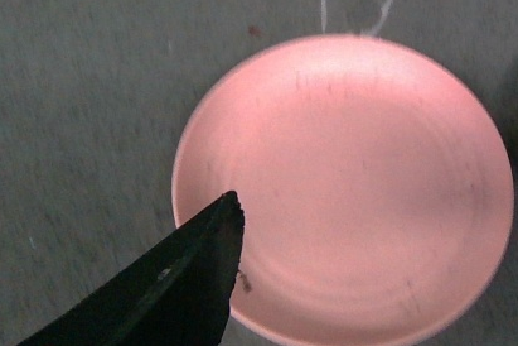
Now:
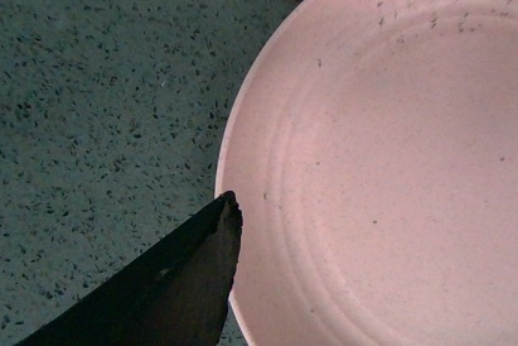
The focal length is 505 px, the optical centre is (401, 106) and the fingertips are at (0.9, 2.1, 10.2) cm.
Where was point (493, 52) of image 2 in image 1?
[365, 108]
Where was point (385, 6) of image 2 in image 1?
[300, 75]
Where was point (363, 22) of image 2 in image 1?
[285, 83]
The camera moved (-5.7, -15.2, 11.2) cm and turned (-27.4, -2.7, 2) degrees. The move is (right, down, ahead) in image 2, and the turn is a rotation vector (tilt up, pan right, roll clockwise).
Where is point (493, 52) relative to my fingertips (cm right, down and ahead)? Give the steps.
In image 1: (365, 108)
Lens distortion: small
With the camera's turn undone = (365, 108) rotated by (27.4, 2.7, -2) degrees = (382, -152)
Parallax in y = -152 - 52 = -204 px
Pixels from centre = -152 - 106 = -258 px
Depth = (focal length * move down - pixels from centre * move ahead) / parallax = (505 * (-15.2) - (-258) * 11.2) / (-204) = (-7676 - (-2889.6)) / (-204) = -4786.4 / (-204) = 23.5 cm
Right of the camera = (x - centre x) * depth / focal length = (493 - 401) * 23.5 / 505 = 4.3 cm
Down from the camera = (y - centre y) * depth / focal length = (52 - 106) * 23.5 / 505 = -2.5 cm
From the fingertips = (right, down, depth) - fingertips = (4.3, -2.5, 23.5) - (0.9, 2.1, 10.2) = (3.4, -4.6, 13.3) cm
Between the fingers? no
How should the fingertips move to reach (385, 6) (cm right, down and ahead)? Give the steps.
In image 1: (300, 75)
Lens distortion: small
With the camera's turn undone = (300, 75) rotated by (27.4, 2.7, -2) degrees = (305, -191)
Parallax in y = -191 - 6 = -197 px
Pixels from centre = -191 - 106 = -297 px
Depth = (focal length * move down - pixels from centre * move ahead) / parallax = (505 * (-15.2) - (-297) * 11.2) / (-197) = (-7676 - (-3326.4)) / (-197) = -4349.6 / (-197) = 22.1 cm
Right of the camera = (x - centre x) * depth / focal length = (385 - 401) * 22.1 / 505 = -0.7 cm
Down from the camera = (y - centre y) * depth / focal length = (6 - 106) * 22.1 / 505 = -4.4 cm
From the fingertips = (right, down, depth) - fingertips = (-0.7, -4.4, 22.1) - (0.9, 2.1, 10.2) = (-1.6, -6.5, 11.9) cm
Between the fingers? no
